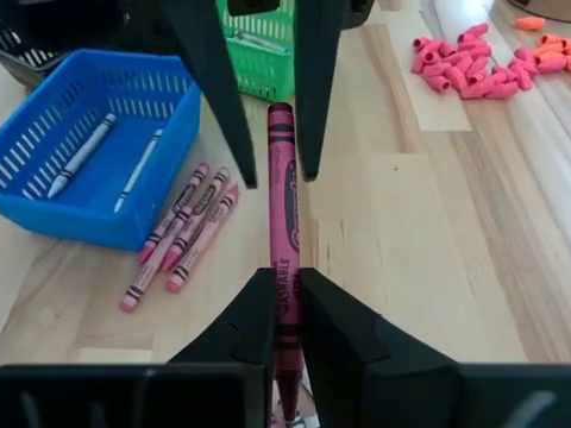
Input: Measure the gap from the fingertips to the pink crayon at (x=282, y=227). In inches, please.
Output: 0.6 inches
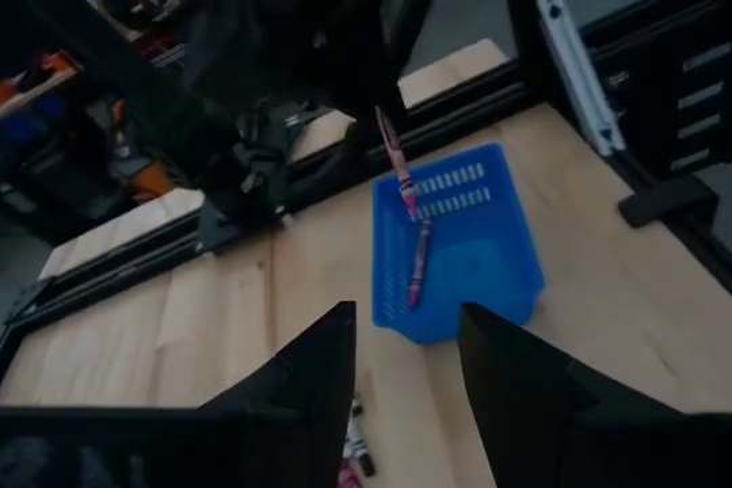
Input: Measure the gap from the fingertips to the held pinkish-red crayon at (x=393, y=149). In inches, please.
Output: 8.9 inches
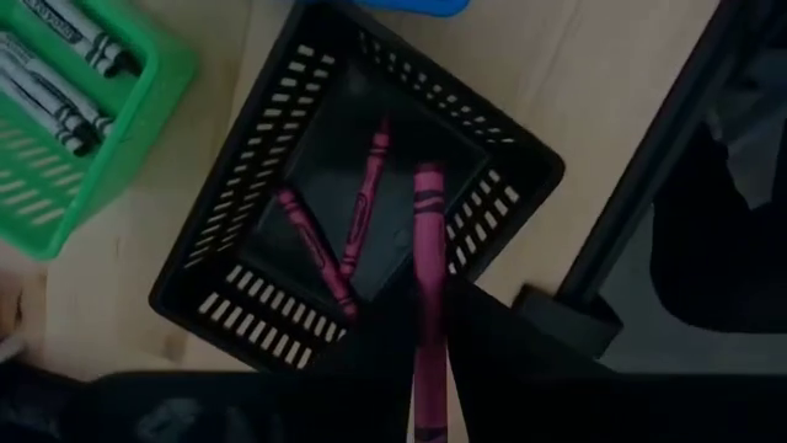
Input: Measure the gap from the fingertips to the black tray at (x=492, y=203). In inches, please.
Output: 3.1 inches
